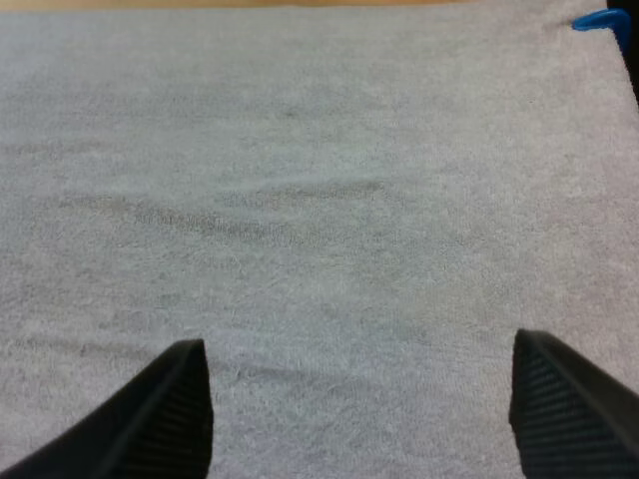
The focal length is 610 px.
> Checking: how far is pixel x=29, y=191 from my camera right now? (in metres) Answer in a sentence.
From the lens, pixel x=29, y=191 is about 0.504 metres away.
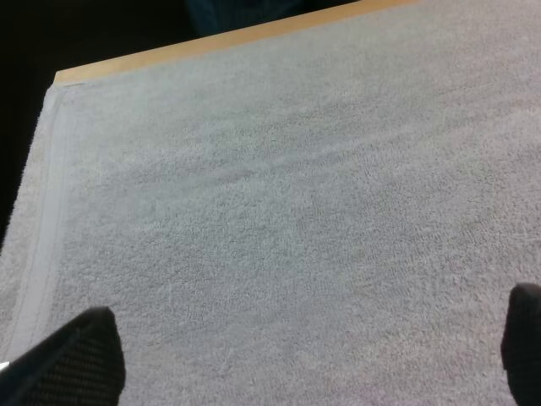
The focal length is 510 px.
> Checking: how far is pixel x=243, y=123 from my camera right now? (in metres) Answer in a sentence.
From the lens, pixel x=243, y=123 is about 0.507 metres away.
